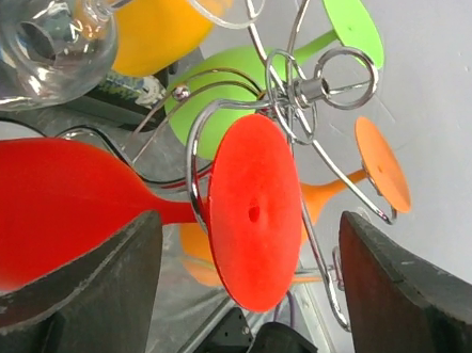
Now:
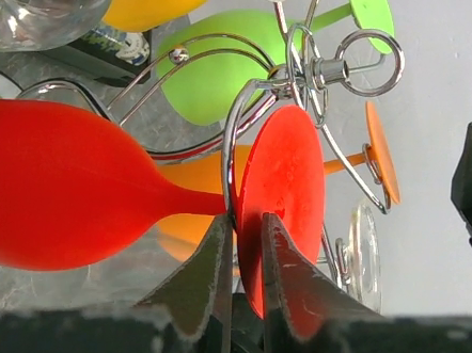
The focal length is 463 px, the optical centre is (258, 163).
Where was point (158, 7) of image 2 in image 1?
[158, 52]
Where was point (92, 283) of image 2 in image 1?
hidden
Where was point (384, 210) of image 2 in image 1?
[389, 221]
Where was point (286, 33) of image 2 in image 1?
[266, 59]
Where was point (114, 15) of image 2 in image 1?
[121, 63]
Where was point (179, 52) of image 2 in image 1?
[181, 90]
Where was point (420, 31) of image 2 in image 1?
[426, 49]
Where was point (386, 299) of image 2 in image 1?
hidden
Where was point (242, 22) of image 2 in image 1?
[239, 57]
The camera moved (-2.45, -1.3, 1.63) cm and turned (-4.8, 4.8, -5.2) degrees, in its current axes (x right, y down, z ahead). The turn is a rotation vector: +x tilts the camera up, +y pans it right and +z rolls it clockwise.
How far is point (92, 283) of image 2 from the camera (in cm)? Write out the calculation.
In image 1: hidden, so can't triangulate
Depth by eye: about 50.1 cm
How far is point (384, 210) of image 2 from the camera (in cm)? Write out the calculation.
In image 1: (389, 221)
Lens distortion: small
With the camera's turn undone = (389, 221) rotated by (4.8, -4.8, 5.2) degrees = (343, 191)
Parallax in x = 343 - 384 = -41 px
Pixels from centre = 343 - 258 = 85 px
Depth = (focal length * move right - pixels from centre * move ahead) / parallax = (463 * (-2.45) - 85 * 1.63) / (-41) = (-1134.35 - 138.55) / (-41) = -1272.9 / (-41) = 31.0 cm
